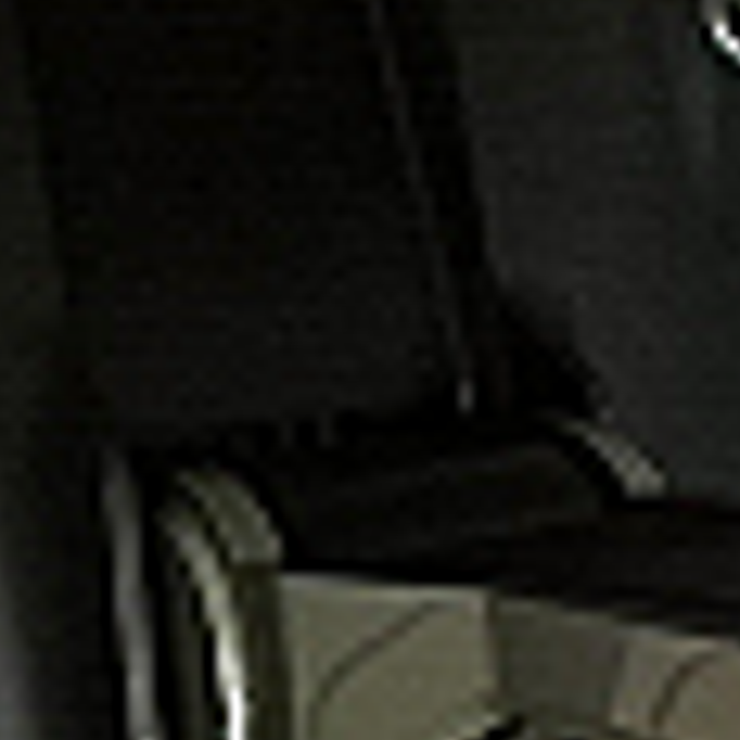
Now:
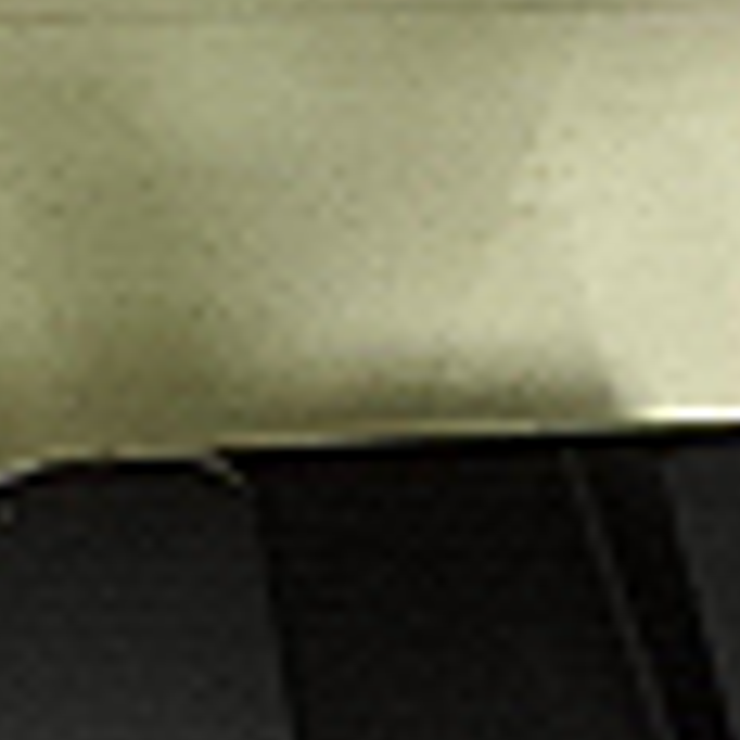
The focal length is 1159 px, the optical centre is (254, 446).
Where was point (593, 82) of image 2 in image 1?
out of view
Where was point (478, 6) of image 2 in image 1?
out of view
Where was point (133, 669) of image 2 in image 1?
out of view
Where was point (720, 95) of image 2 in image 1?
out of view
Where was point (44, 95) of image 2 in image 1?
out of view
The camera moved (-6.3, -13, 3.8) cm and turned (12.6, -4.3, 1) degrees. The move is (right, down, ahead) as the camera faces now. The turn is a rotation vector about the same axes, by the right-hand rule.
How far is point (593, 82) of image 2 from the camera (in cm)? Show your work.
Same point in image 1: out of view, so can't triangulate
Depth ≈ 92.4 cm
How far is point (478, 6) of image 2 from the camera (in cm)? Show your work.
Same point in image 1: out of view, so can't triangulate
Depth ≈ 89.6 cm
